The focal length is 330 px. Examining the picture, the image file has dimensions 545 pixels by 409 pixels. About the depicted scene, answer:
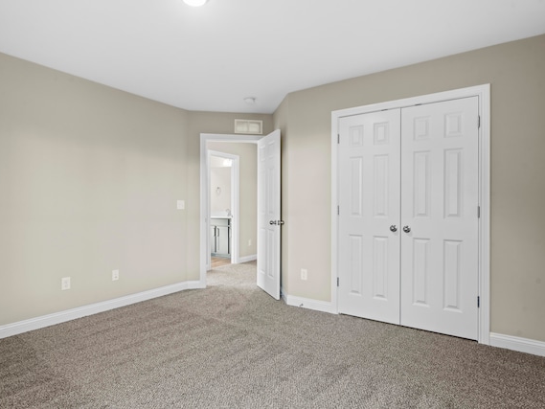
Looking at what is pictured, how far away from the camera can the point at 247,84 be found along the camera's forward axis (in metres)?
3.65

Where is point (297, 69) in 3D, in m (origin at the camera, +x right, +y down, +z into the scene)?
(0.24, -1.32, 3.24)

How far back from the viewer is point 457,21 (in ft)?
7.91

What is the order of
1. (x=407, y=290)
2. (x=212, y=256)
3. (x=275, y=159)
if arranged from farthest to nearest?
1. (x=212, y=256)
2. (x=275, y=159)
3. (x=407, y=290)

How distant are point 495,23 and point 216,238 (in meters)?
5.80

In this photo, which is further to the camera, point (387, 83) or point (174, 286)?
point (174, 286)

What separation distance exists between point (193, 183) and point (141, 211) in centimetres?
87

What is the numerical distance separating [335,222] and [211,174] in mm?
4490

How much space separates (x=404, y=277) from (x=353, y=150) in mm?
1344

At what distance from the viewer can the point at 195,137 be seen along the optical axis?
15.3 feet

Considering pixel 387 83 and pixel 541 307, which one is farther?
pixel 387 83

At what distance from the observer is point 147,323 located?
3.24 metres

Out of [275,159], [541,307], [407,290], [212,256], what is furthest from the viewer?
[212,256]

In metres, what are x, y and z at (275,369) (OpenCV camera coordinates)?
(0.02, 1.16, 2.33)

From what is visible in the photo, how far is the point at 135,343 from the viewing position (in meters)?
2.76

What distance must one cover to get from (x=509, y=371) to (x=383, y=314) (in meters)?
1.10

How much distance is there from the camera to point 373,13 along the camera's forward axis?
2311mm

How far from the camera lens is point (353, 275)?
11.4 ft

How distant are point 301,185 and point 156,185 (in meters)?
1.87

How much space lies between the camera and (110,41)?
265 centimetres

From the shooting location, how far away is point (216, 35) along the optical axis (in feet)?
8.49

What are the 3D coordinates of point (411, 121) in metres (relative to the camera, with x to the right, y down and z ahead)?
(1.30, -0.78, 3.14)
